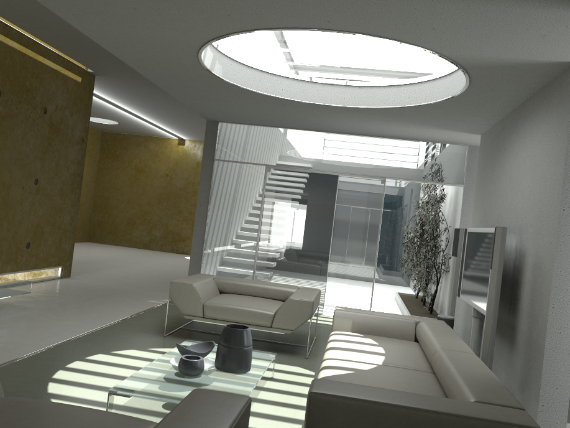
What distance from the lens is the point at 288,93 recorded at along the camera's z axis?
6.25 metres

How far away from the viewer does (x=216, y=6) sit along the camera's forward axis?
3.71 m

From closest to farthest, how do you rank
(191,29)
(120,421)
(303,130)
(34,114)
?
1. (120,421)
2. (191,29)
3. (34,114)
4. (303,130)

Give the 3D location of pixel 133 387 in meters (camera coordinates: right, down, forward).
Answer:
(-0.92, 1.06, 3.38)

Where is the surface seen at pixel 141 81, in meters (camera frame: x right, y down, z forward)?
(-2.36, -2.17, 9.03)

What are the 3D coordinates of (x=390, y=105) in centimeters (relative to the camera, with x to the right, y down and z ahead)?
(116, -120, 607)

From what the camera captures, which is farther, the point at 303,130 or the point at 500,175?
the point at 303,130

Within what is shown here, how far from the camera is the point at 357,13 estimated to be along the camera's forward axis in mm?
3557

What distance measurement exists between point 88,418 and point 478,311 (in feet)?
13.5

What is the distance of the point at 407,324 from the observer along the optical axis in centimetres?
487

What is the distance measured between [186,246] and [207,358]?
11.8m

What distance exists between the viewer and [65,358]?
448cm

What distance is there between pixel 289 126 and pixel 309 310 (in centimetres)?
352

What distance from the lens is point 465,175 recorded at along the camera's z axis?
7903 mm

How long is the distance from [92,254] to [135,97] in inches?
169

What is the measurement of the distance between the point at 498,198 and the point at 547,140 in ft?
4.87

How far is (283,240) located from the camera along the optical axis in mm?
8194

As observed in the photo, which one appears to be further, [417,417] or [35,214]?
[35,214]

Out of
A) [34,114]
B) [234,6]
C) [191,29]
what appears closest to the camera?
[234,6]

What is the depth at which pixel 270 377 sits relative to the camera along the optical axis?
462 centimetres

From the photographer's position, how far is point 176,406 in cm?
210

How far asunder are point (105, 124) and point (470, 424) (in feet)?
45.5
